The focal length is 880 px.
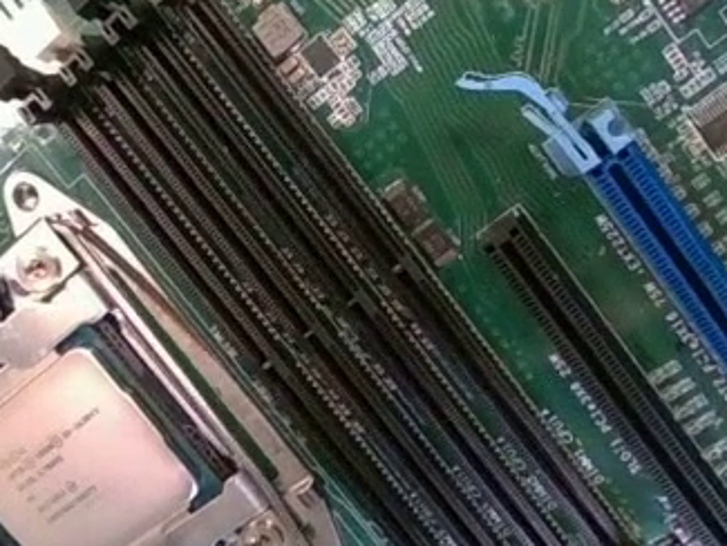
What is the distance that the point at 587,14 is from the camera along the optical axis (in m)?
0.152

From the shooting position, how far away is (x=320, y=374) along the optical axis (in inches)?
6.51

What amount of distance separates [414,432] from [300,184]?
52mm

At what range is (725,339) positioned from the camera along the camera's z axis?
0.150 meters

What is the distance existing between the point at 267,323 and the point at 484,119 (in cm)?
5.4

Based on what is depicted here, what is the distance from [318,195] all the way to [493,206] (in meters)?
0.031

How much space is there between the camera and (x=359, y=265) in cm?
16.1

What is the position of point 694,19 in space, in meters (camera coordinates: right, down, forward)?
(0.053, -0.041, 0.150)

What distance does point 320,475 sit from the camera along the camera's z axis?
175mm

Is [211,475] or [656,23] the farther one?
[211,475]

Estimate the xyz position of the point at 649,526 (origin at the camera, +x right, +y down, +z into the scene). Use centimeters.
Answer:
(5.4, 4.8, 16.9)

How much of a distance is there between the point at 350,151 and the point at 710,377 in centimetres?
7.6

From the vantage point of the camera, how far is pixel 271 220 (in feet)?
0.525

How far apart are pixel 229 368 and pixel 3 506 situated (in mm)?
58

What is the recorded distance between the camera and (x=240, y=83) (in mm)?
155

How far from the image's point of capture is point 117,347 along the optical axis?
16.8cm

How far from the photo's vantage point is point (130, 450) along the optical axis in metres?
0.169

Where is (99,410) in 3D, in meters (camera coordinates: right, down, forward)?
(-0.052, 0.027, 0.168)

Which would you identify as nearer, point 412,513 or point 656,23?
point 656,23

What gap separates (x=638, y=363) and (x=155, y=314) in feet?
0.296
